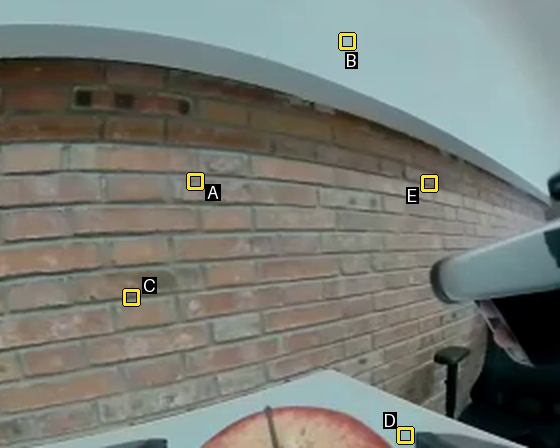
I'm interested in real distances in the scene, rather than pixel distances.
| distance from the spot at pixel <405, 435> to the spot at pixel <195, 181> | 60.6 centimeters |
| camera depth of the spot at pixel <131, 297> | 50.2 centimeters |
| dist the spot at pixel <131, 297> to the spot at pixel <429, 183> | 101.5 centimeters |
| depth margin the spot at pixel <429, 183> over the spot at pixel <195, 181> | 45.2 centimeters |
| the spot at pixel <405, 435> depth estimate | 39.1 centimeters |
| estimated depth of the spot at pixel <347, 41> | 67.9 centimeters |
